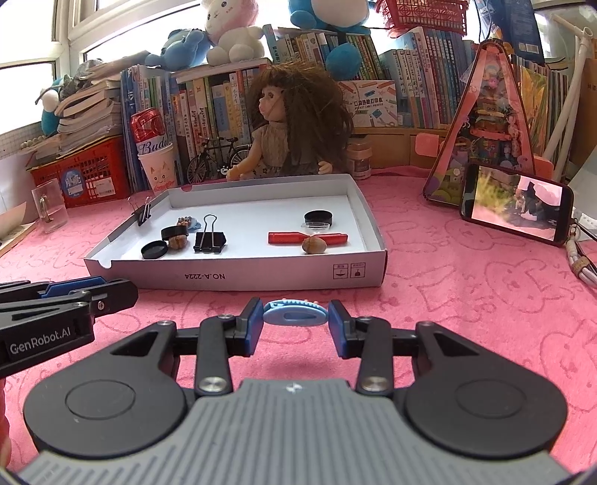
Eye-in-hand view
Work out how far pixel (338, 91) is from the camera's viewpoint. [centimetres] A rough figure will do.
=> Estimated at 40 centimetres.
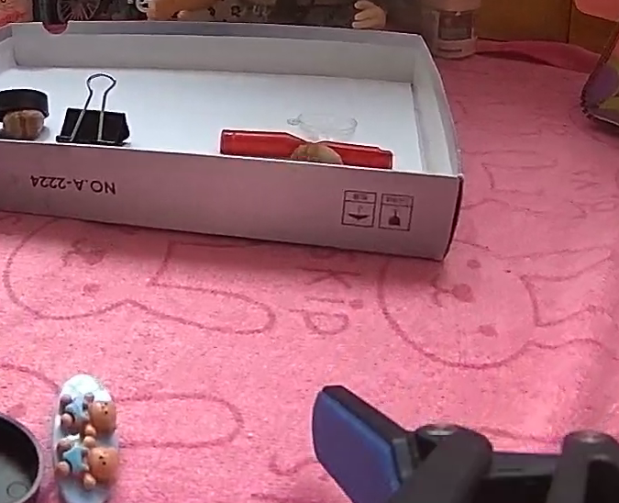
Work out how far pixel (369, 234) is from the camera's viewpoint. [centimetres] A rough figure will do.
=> Estimated at 26 centimetres.
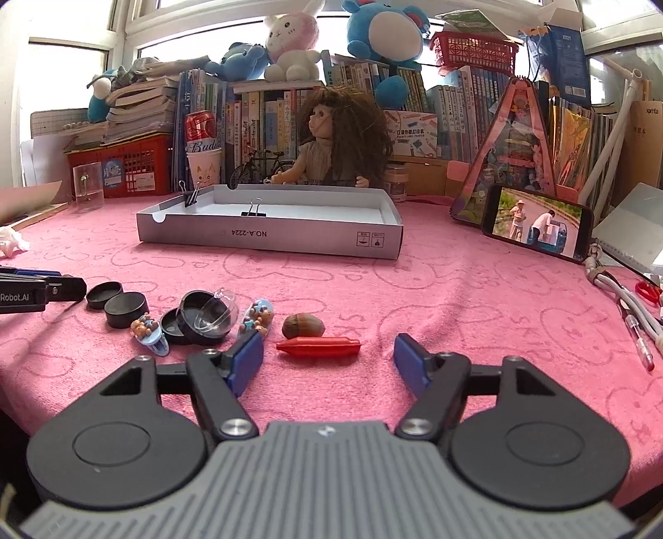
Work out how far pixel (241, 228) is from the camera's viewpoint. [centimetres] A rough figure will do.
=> Estimated at 30 centimetres.
